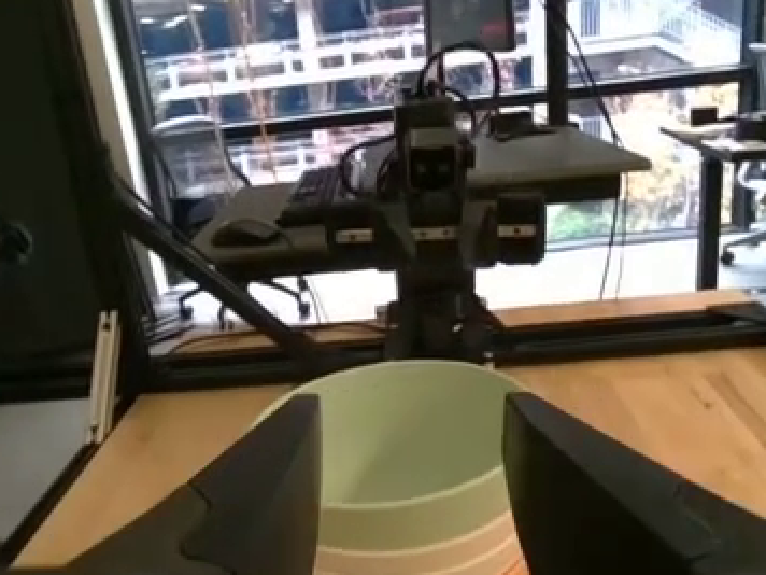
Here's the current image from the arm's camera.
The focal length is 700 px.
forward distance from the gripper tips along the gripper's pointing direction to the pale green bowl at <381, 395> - 11.0in.
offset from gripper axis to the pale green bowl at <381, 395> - Right: 0.2in / down: 5.7in.
